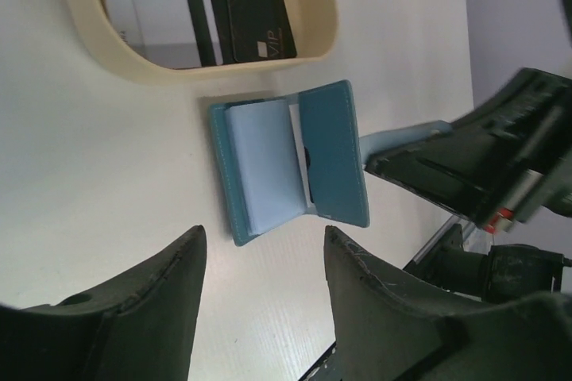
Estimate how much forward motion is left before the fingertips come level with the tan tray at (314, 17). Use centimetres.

Approx. 20.6 cm

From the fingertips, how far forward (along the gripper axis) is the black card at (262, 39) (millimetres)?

Approx. 177 mm

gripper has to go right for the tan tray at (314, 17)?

Yes

